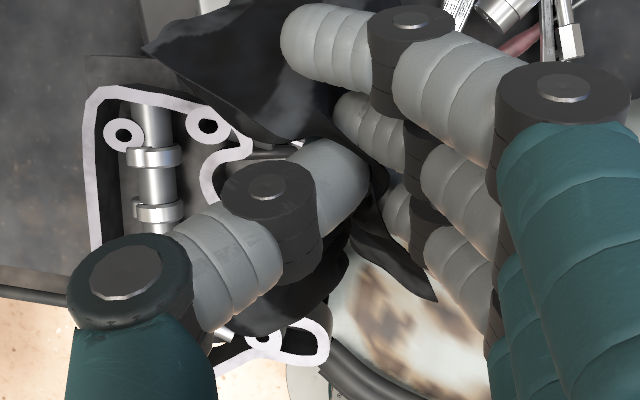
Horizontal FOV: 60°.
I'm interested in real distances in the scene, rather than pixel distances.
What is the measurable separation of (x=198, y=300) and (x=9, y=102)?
1.306 feet

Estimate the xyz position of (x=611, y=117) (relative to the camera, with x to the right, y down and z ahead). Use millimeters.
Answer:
(38, -11, 72)

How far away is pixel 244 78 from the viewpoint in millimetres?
135

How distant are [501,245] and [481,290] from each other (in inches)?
0.82

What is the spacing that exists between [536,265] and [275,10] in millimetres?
117

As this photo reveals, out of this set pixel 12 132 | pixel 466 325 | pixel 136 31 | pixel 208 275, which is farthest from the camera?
pixel 12 132

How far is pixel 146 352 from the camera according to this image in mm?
88

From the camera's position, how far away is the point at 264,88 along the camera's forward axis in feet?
0.430

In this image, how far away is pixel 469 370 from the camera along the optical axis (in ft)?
1.199

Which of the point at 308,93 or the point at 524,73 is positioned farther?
the point at 308,93

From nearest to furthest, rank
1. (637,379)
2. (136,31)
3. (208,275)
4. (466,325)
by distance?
(637,379)
(208,275)
(466,325)
(136,31)

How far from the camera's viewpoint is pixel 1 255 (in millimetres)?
460

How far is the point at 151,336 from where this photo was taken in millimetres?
91

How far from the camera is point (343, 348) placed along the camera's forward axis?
38.6cm

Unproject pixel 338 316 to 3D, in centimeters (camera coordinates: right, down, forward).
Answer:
(1.3, 8.2, 39.0)

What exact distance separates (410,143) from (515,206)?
0.048 metres

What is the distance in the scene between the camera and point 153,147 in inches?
12.50

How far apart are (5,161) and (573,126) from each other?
46.3 cm

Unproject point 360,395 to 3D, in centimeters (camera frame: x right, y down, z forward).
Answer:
(2.8, 13.4, 38.1)

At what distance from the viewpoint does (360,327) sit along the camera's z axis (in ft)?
1.270

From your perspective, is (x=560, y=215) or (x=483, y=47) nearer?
(x=560, y=215)

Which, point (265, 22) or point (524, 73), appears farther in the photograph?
point (265, 22)

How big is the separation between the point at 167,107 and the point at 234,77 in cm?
18.6
